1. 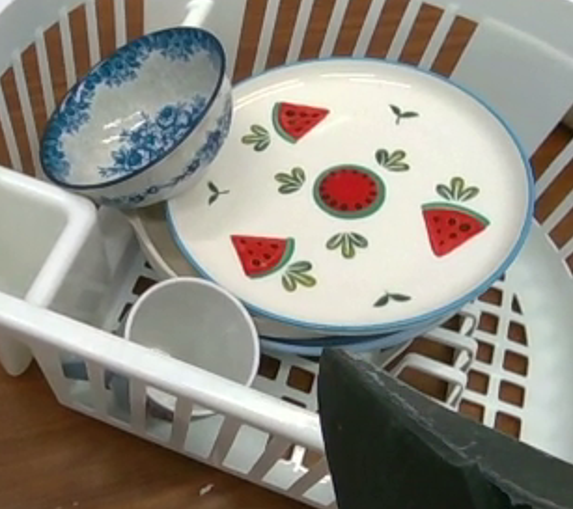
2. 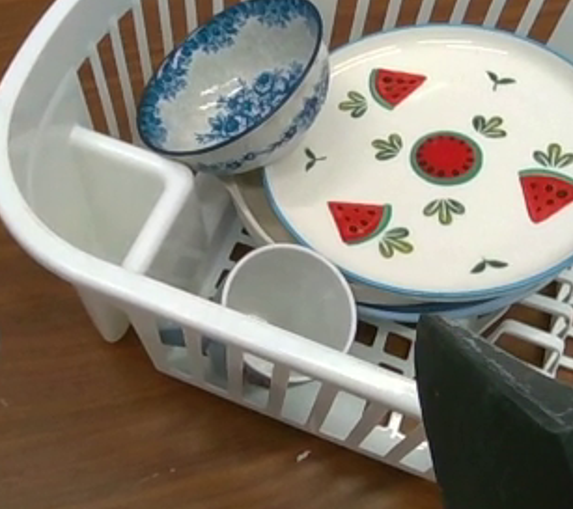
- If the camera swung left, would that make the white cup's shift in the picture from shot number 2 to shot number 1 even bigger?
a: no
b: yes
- a
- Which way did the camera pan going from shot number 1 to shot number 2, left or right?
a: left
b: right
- a
